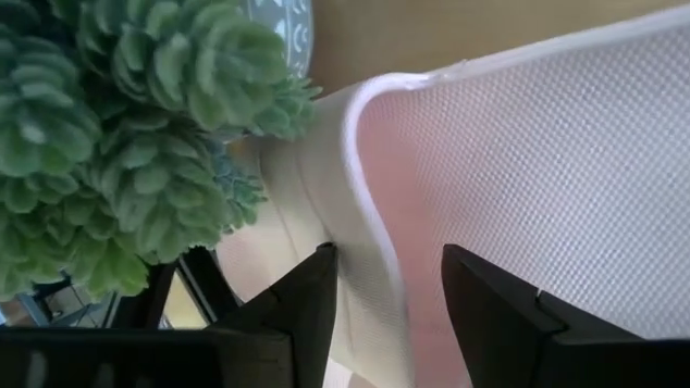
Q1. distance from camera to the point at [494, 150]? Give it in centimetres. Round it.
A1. 11 cm

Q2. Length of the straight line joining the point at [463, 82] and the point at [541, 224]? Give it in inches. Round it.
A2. 2 in

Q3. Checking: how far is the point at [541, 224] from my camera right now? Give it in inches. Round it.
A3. 5 in

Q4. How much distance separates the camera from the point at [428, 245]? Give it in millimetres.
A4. 133 mm

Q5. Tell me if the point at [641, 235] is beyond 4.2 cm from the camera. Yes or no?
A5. Yes

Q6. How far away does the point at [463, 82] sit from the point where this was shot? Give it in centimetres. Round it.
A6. 11 cm

